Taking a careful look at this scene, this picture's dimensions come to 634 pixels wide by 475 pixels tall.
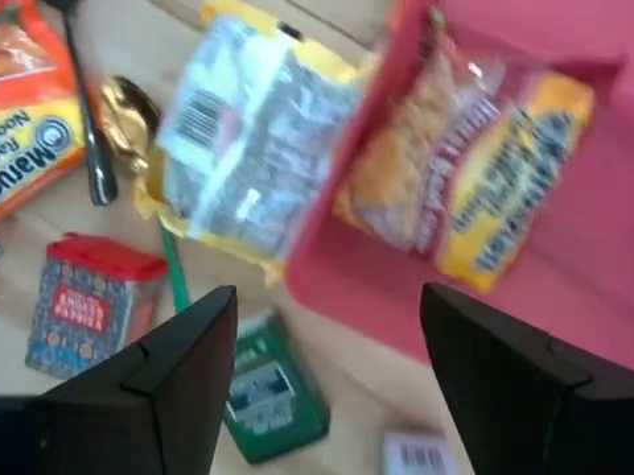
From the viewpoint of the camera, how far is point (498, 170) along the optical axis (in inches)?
8.30

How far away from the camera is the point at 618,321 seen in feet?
0.843

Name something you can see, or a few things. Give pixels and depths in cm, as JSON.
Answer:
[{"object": "noodle packet", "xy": [478, 178], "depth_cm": 21.2}]

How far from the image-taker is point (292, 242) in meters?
0.241

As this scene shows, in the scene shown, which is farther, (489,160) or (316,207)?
(316,207)

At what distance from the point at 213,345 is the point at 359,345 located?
0.209 metres

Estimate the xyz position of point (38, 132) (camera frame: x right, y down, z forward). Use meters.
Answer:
(-0.176, -0.067, 0.263)

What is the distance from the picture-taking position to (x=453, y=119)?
204 millimetres

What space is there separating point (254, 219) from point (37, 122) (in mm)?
157

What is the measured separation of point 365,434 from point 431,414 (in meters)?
0.045

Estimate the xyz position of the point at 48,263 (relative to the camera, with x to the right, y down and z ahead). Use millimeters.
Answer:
(-163, 16, 253)

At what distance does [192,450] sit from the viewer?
0.073m

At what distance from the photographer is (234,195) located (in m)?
0.237

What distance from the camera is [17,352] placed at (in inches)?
12.32

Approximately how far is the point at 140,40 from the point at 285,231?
0.164 metres

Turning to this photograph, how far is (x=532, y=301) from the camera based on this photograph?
0.262m

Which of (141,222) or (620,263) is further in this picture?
(141,222)

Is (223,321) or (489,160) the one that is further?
(489,160)
